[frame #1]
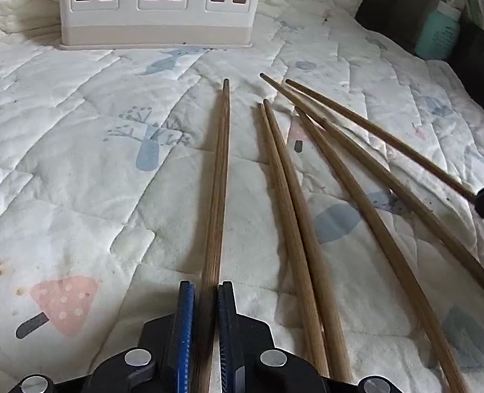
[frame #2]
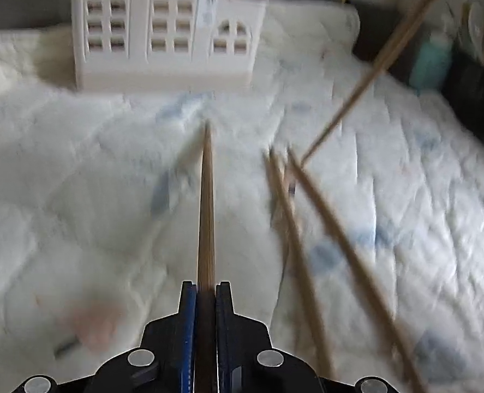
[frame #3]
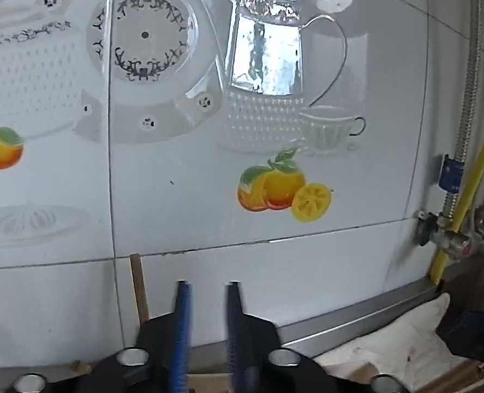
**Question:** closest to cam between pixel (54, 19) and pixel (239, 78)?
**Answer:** pixel (54, 19)

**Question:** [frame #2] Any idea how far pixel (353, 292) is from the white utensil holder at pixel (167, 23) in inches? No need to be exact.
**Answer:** 11

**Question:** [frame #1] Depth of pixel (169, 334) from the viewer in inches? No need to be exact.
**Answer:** 3

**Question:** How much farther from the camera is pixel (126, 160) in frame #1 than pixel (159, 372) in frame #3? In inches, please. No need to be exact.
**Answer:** 4

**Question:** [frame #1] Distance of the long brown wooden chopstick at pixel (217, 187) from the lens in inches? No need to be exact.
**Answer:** 7

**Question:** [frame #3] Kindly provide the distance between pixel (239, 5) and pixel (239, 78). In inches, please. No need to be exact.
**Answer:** 2

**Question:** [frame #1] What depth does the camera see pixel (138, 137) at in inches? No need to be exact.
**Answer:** 7

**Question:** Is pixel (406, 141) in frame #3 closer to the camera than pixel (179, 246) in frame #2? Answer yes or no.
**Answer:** no

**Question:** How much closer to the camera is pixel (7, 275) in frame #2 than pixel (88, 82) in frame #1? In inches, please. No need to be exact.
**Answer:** 3

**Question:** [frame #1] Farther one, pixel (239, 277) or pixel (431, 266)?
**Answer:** pixel (431, 266)

